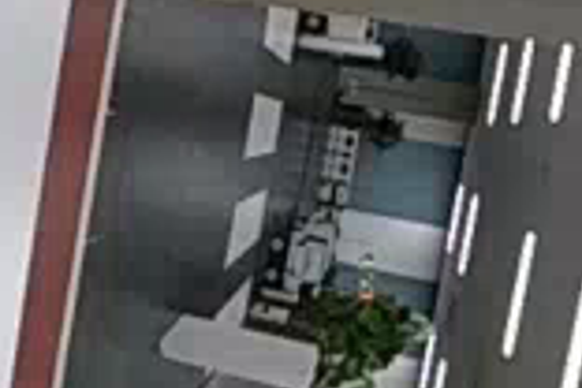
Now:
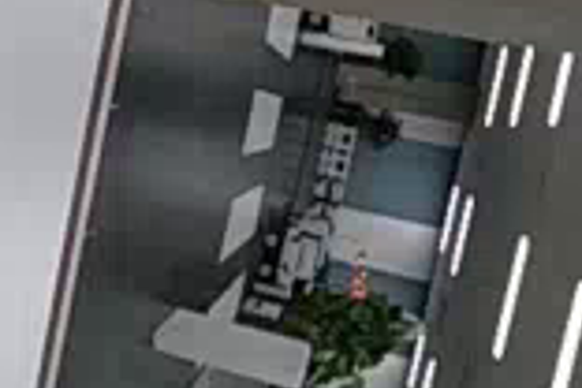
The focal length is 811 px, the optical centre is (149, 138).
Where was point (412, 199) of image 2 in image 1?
[417, 200]
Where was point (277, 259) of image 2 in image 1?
[284, 263]
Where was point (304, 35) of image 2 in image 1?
[302, 38]
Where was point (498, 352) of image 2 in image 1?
[508, 351]
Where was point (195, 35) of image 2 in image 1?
[192, 40]
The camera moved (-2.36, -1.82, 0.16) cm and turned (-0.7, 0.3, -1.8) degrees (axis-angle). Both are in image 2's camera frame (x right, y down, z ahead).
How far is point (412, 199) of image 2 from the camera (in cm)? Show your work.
Same point in image 1: (417, 200)
Lens distortion: small
With the camera's turn undone = (417, 200) rotated by (0.7, -0.3, 1.8) degrees = (410, 198)
Disparity in x = 410 - 412 = -2 px, too small to triangulate
Estimated depth ≈ 1357.6 cm
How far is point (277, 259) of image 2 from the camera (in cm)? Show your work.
Same point in image 1: (284, 263)
Lens distortion: small
With the camera's turn undone = (284, 263) rotated by (0.7, -0.3, 1.8) degrees = (276, 257)
Disparity in y = 257 - 259 = -2 px, too small to triangulate
Estimated depth ≈ 928.1 cm
